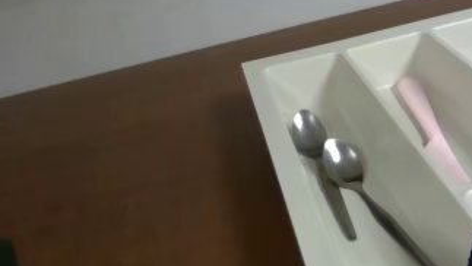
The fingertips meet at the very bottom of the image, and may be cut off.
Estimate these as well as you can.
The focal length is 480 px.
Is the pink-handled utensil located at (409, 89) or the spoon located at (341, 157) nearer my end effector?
The spoon.
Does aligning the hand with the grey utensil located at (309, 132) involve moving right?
Yep.
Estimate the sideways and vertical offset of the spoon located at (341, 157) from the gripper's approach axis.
Right 7.0 centimetres and down 12.7 centimetres.
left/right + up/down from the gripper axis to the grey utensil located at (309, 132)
Right 5.2 centimetres and down 13.1 centimetres.
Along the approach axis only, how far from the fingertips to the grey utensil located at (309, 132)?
26.8 centimetres.
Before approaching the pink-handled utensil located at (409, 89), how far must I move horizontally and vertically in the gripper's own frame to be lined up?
Right 15.0 centimetres and down 11.9 centimetres.
